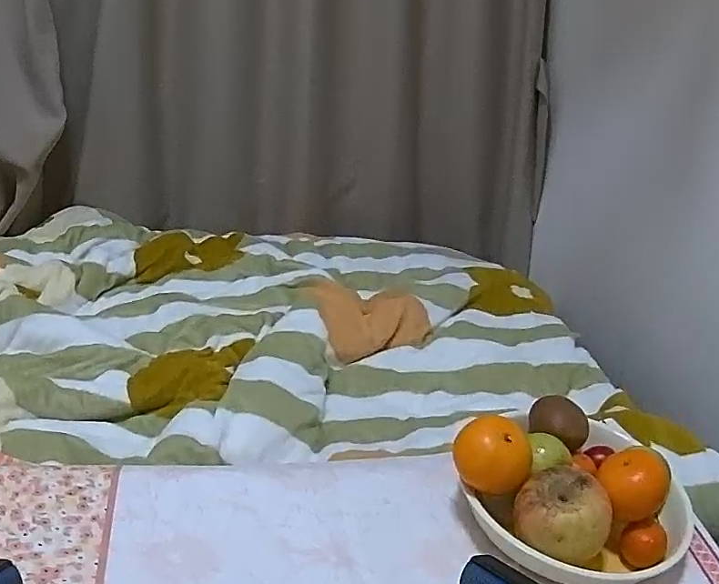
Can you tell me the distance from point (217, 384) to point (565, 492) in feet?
1.85

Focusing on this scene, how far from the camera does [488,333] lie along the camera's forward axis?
1.18 m

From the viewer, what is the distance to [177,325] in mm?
1063

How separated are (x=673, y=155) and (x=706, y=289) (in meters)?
0.25

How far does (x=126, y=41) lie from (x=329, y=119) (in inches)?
19.56

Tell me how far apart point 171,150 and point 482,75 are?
0.76 metres

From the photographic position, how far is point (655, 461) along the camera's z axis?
1.526ft

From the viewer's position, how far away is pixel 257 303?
116.7 cm

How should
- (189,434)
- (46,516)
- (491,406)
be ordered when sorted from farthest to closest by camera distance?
1. (491,406)
2. (189,434)
3. (46,516)

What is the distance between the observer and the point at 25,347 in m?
0.96

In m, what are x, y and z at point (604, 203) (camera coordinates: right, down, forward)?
(0.515, -0.198, 1.357)

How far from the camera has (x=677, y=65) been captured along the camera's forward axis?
43.22 inches

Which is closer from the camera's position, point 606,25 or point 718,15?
point 718,15

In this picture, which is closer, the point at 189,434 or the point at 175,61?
the point at 189,434

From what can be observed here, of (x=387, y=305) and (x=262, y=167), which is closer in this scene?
(x=387, y=305)

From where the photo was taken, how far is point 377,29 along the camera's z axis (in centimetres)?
148.2

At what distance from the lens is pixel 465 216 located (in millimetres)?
1748

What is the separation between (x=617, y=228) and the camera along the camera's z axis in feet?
4.32

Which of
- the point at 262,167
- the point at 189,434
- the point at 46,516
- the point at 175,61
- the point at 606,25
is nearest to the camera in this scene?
the point at 46,516

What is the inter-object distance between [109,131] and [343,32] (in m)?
0.57

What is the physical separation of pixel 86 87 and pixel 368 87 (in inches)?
24.91

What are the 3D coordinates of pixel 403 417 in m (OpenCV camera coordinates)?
(0.063, 0.173, 0.943)

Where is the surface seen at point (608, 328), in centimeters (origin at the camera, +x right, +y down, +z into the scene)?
(51.9, 6.0, 134.9)
